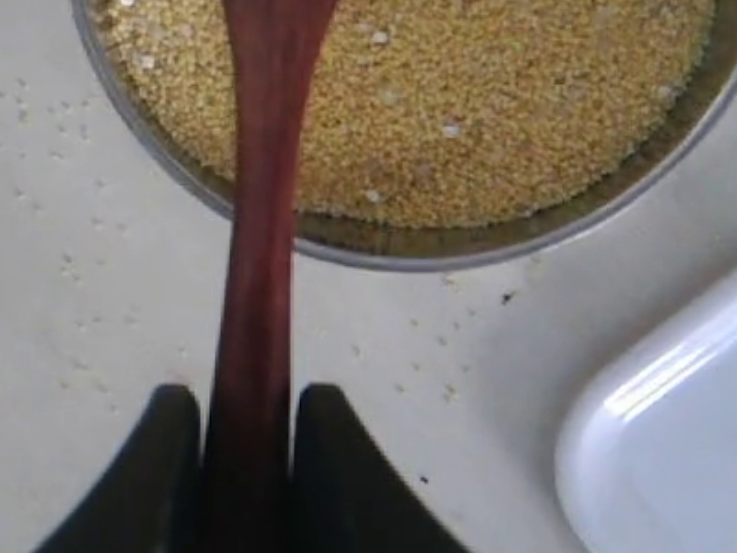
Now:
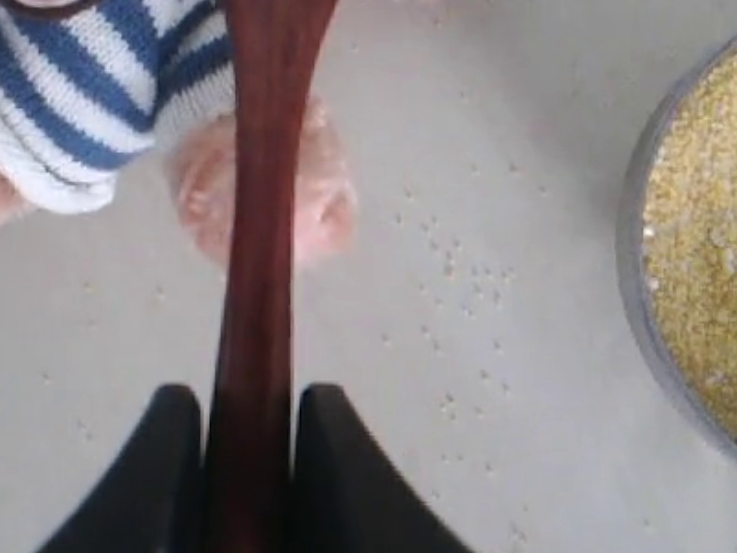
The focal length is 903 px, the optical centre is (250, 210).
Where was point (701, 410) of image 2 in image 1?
[206, 197]
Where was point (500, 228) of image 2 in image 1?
[64, 50]
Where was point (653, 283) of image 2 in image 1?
[148, 62]
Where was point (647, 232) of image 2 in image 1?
[125, 2]
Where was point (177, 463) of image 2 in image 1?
on the gripper
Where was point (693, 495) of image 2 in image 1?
[352, 280]
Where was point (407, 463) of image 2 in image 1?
[45, 346]
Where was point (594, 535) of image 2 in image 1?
hidden
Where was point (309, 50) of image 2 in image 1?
moved
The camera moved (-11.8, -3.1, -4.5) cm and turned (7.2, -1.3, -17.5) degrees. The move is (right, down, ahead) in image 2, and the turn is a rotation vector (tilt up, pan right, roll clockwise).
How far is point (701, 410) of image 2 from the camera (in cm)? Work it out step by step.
Match in image 1: (206, 197)
Lens distortion: small
Without the rotation = (206, 197) rotated by (-7.2, 1.3, 17.5) degrees = (215, 299)
Shift in x = 215 − 701 = -486 px
Pixels from centre = 215 − 250 = -35 px
Depth = (focal length × move right − pixels from centre × move ahead) / shift = (903 × (-11.8) − (-35) × (-4.5)) / (-486) = (-10655.4 − 157.5) / (-486) = -10812.9 / (-486) = 22.2 cm
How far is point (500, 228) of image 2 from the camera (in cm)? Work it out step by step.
Match in image 1: (64, 50)
Lens distortion: small
Without the rotation = (64, 50) rotated by (-7.2, 1.3, 17.5) degrees = (126, 120)
Shift in x = 126 − 500 = -374 px
Pixels from centre = 126 − 250 = -124 px
Depth = (focal length × move right − pixels from centre × move ahead) / shift = (903 × (-11.8) − (-124) × (-4.5)) / (-374) = (-10655.4 − 558) / (-374) = -11213.4 / (-374) = 30.0 cm
